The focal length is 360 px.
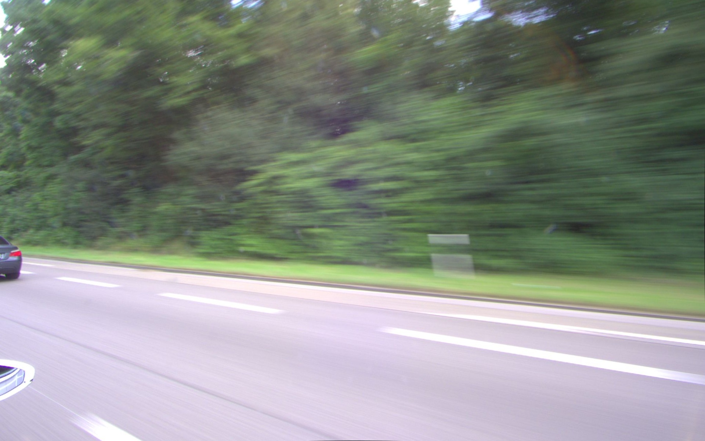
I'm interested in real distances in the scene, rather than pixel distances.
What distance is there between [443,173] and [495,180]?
6.56ft

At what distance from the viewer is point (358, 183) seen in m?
14.3

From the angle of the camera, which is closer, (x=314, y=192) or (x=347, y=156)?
(x=314, y=192)

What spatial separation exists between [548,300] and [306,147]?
11.2 metres

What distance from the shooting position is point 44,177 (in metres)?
27.5

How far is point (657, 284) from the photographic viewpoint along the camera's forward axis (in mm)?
7863

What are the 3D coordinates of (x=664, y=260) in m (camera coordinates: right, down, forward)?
(7.01, 0.72, 8.13)

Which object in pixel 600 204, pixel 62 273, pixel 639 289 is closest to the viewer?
pixel 639 289

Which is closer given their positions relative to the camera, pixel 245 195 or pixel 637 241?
pixel 637 241

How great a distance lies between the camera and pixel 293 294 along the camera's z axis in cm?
843

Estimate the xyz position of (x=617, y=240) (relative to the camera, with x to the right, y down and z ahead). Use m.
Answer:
(6.54, 0.31, 8.92)

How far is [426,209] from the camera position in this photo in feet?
36.4

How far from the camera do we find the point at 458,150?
444 inches

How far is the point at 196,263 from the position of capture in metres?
13.6

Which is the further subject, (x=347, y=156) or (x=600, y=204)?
(x=347, y=156)

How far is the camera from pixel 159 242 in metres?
18.9

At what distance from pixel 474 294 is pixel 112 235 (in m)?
21.9

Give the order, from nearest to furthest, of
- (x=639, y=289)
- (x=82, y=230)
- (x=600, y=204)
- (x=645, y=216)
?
1. (x=639, y=289)
2. (x=645, y=216)
3. (x=600, y=204)
4. (x=82, y=230)

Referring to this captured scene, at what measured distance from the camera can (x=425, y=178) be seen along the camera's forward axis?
11.4 m

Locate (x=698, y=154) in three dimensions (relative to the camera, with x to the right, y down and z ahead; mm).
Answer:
(7834, -1572, 8175)

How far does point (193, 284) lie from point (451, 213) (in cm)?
765

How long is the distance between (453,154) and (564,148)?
11.1ft

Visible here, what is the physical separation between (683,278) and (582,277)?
6.02 feet
